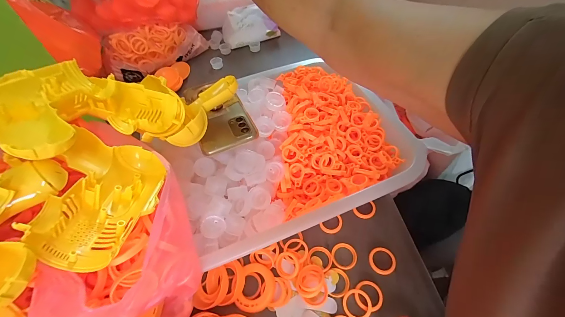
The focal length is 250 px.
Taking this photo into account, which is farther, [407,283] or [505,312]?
[407,283]

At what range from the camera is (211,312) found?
0.310 meters

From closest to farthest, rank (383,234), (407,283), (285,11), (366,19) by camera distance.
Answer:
1. (366,19)
2. (285,11)
3. (407,283)
4. (383,234)

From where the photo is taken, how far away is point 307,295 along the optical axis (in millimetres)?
316

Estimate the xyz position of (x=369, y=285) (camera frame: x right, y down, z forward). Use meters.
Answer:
(0.116, 0.169, 0.332)

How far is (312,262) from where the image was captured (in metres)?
0.354

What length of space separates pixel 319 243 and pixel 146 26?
22.43 inches

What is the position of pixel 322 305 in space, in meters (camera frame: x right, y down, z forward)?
(0.051, 0.189, 0.320)

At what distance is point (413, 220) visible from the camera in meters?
0.630

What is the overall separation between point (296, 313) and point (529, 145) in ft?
0.972

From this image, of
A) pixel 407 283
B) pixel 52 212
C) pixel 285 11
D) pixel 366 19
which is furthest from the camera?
pixel 407 283

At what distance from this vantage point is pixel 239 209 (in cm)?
34.1

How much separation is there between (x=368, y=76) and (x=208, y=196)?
234 mm

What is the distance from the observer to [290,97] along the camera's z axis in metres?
0.431

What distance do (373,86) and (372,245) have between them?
232 millimetres

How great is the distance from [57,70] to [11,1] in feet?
0.729

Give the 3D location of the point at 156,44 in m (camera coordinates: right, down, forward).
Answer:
(-0.279, -0.252, 0.551)

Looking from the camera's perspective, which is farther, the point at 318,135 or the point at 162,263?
the point at 318,135

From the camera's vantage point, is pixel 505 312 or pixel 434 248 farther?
pixel 434 248

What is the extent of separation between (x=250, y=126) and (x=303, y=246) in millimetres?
189

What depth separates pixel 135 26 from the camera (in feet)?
1.804

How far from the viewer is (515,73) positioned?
0.148 m

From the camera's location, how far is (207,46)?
673 mm
